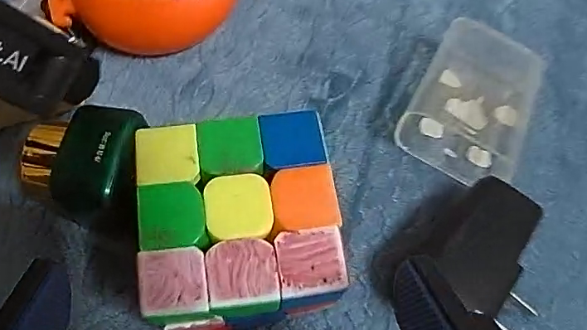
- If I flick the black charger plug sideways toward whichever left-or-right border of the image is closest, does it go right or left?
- Right
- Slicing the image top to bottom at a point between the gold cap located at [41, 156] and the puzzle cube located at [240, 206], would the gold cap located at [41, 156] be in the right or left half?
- Left
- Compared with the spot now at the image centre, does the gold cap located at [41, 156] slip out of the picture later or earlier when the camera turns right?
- Earlier
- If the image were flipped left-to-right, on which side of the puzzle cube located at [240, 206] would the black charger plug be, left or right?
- Left
